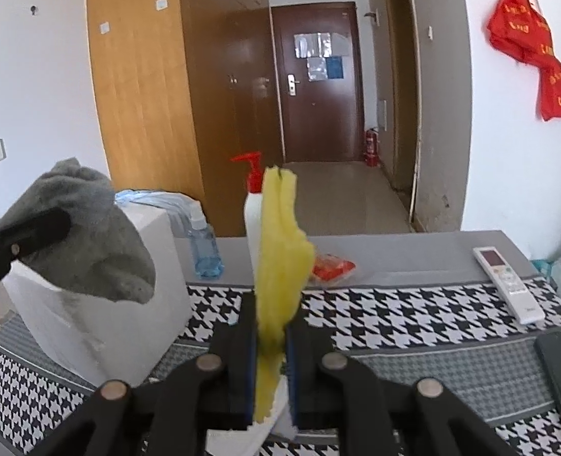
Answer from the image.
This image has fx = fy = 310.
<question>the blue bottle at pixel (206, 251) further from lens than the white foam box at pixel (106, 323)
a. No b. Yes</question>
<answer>b.</answer>
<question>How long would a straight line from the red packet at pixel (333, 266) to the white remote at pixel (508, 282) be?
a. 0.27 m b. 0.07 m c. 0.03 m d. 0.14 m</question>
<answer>a.</answer>
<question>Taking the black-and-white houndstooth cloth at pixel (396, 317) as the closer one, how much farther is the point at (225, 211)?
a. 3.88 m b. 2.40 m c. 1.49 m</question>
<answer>c.</answer>
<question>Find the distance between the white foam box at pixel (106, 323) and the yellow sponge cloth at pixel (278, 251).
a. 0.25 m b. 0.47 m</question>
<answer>a.</answer>
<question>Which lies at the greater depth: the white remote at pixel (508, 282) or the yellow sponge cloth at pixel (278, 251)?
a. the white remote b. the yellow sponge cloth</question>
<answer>a.</answer>
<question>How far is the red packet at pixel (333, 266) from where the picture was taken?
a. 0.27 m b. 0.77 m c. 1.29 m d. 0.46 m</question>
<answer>d.</answer>
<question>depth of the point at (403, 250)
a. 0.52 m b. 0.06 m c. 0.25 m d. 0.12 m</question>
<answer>a.</answer>
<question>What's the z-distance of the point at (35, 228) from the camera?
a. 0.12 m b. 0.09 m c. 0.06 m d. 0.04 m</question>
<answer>a.</answer>
